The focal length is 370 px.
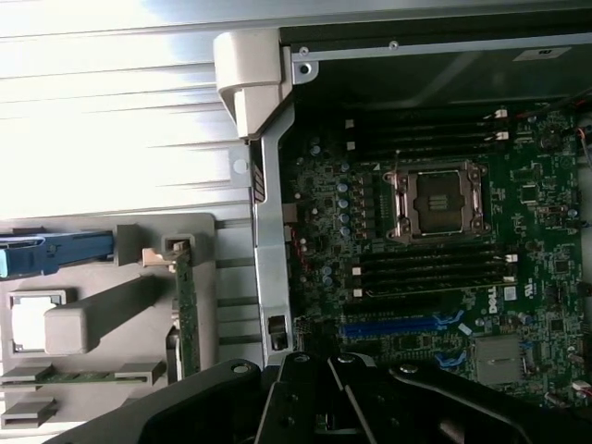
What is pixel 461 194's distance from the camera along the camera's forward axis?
347 mm

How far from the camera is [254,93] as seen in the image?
20.1 centimetres

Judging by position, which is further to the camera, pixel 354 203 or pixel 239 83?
pixel 354 203

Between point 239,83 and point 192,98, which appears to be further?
point 192,98

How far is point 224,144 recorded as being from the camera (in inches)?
14.41

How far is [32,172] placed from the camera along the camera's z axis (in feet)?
1.21

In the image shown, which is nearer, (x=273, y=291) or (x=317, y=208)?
(x=273, y=291)

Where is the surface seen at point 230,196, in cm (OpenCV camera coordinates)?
(-6.5, -3.0, 36.8)

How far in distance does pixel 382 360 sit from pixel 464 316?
9.1 centimetres

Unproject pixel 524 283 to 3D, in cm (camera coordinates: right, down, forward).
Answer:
(22.6, 5.6, 35.5)

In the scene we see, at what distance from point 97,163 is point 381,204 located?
0.29 meters

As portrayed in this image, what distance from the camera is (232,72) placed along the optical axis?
20.0 cm

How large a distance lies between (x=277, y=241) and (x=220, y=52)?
0.11 metres

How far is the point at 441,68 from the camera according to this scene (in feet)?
0.81

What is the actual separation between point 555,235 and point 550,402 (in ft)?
0.55

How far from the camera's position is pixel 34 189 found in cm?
36.9

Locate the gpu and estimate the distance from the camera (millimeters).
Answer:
(187, 310), 309 millimeters

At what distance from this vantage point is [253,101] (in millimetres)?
202
